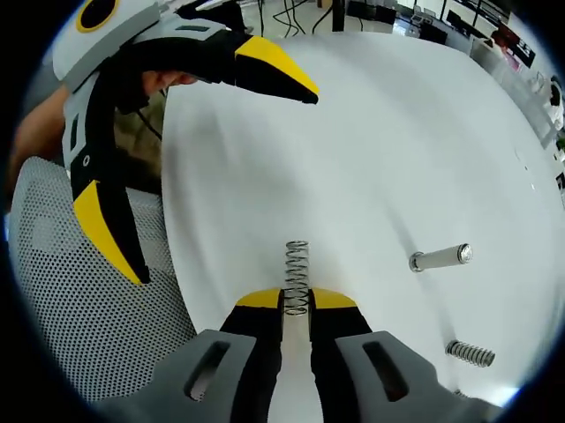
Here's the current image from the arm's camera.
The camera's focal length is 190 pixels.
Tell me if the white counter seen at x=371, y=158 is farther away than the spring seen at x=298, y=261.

yes

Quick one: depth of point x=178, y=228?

Depth: 14.9 centimetres.

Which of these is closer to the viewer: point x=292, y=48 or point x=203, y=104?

Point x=203, y=104 is nearer the lens.

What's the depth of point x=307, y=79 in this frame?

7.3 centimetres from the camera.

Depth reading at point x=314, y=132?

Its depth is about 16.9 centimetres.

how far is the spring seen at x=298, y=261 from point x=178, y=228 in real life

11.1 centimetres

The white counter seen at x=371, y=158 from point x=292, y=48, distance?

The distance is about 27.9 centimetres.

